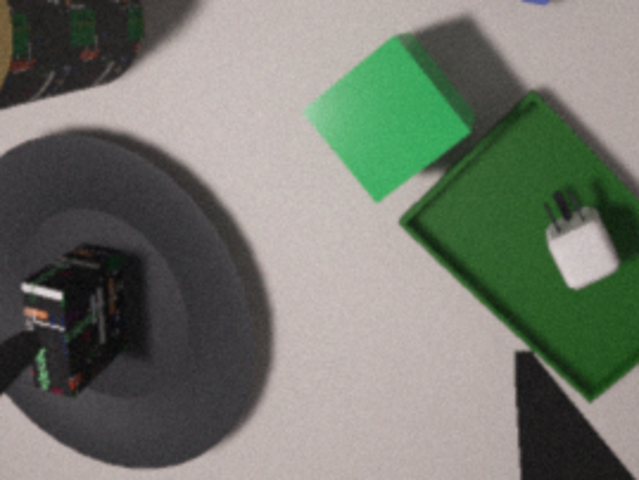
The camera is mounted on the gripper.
Checking: how far is the box near (77, 317) from my camera right now, in mm? 366
What's the straight distance from the tray near (516, 267) over to the box near (77, 317), in mm? 232
Is pixel (481, 245) or is the block near (390, 115) the farther one from the camera? pixel (481, 245)
Which lies at the greater depth: the can near (17, 34) or the plug near (580, 243)? plug
Need depth of pixel (483, 72) from the camera. Measure in mm. 330
Say how far pixel (580, 89) is from the block near (390, 115). Measure in mm. 100
What's the length of the vector from the plug near (580, 243) to the can near (17, 34), in mm? 260
